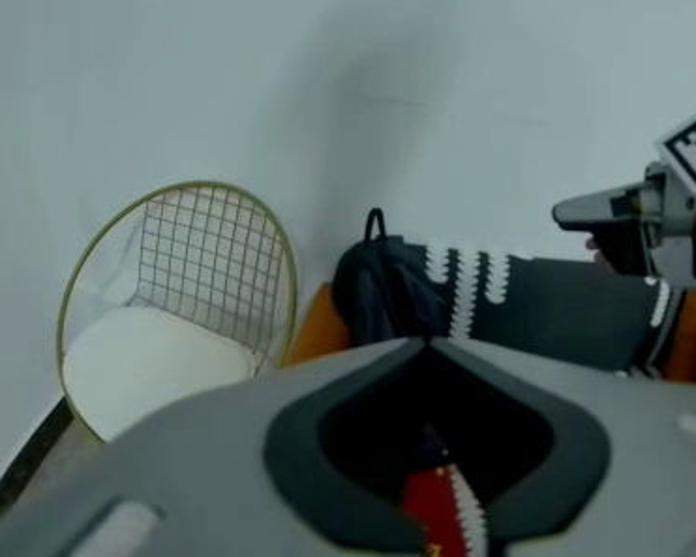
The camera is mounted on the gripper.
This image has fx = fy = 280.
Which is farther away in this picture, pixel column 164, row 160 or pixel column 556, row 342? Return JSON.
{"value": "pixel column 556, row 342"}
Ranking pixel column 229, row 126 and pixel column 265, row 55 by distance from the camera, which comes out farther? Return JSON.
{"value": "pixel column 229, row 126"}
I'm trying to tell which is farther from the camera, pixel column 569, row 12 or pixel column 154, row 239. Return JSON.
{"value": "pixel column 154, row 239"}
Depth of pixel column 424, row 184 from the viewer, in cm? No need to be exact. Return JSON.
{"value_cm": 53}
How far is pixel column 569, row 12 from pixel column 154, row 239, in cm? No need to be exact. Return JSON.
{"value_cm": 105}
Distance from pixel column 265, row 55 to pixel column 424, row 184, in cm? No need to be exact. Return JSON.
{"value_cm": 40}
